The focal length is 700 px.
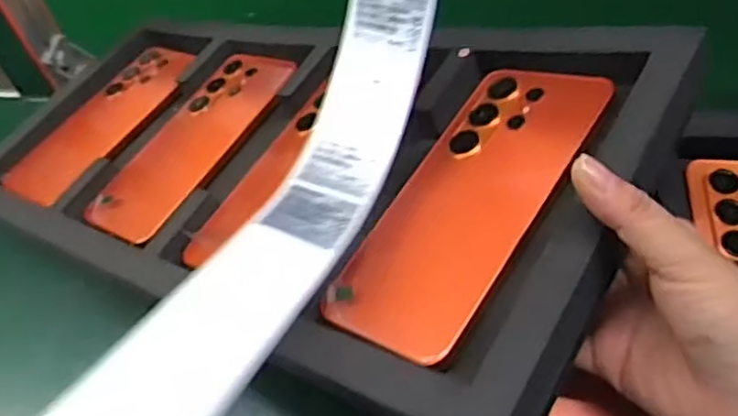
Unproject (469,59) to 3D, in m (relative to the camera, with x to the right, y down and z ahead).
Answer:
(0.057, -0.084, 0.393)

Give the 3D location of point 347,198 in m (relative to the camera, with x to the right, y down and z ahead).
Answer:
(-0.010, -0.005, 0.335)

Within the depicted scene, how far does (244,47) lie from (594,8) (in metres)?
0.968

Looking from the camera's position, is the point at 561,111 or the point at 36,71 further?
the point at 36,71

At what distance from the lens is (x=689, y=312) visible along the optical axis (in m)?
0.252

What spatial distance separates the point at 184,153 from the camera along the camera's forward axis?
488 millimetres

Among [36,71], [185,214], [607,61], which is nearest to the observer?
[607,61]

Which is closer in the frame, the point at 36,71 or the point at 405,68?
the point at 405,68

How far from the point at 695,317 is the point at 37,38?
1.800 feet

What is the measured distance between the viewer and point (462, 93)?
1.278ft

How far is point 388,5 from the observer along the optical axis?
13.82 inches

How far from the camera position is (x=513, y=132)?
1.157 ft

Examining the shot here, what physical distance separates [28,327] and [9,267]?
2.21 inches

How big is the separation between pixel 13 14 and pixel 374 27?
34.3cm

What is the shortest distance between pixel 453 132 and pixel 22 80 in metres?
0.411

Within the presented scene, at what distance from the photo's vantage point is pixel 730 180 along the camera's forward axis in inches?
15.49

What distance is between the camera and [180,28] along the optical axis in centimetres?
57.9

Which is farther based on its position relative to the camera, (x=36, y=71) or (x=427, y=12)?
(x=36, y=71)

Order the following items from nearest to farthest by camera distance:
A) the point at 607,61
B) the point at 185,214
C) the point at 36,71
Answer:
the point at 607,61 < the point at 185,214 < the point at 36,71

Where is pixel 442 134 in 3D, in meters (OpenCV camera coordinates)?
(0.040, -0.040, 0.377)

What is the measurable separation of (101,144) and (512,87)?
12.89 inches

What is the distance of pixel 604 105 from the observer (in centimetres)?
33.2

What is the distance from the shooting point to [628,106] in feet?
1.035
